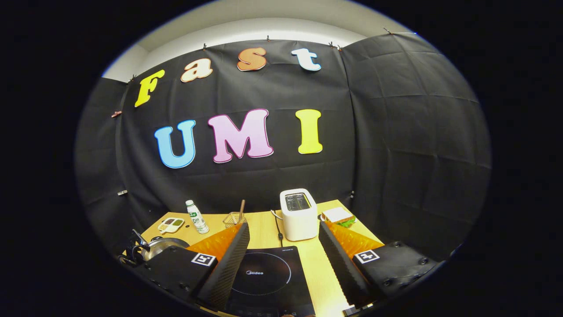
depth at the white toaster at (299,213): 44 centimeters
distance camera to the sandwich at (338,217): 52 centimeters
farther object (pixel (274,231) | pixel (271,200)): Pixel (271,200)
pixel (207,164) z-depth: 79 centimeters
